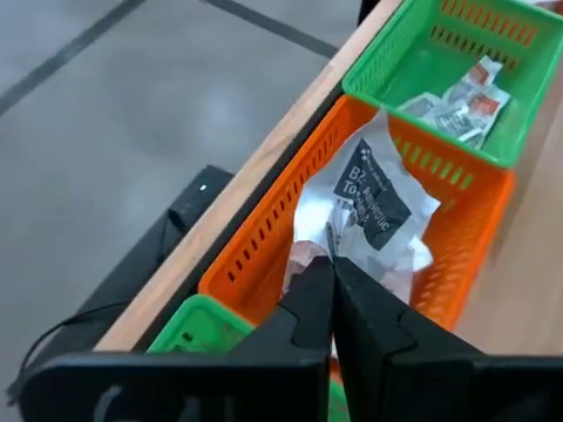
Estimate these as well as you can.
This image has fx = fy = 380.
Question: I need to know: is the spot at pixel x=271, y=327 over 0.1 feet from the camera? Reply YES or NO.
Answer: YES

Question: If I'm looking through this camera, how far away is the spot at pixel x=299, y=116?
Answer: Looks like 1.0 feet.

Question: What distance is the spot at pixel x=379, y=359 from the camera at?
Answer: Somewhere near 0.2 feet.

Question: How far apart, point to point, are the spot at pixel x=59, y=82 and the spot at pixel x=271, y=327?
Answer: 5.6 feet

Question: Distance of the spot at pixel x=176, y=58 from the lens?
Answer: Approximately 4.9 feet.

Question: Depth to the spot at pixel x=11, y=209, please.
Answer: 4.0 feet.

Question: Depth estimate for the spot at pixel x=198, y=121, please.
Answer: Somewhere near 4.5 feet.

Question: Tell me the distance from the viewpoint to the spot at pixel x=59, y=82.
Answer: Depth: 4.8 feet.

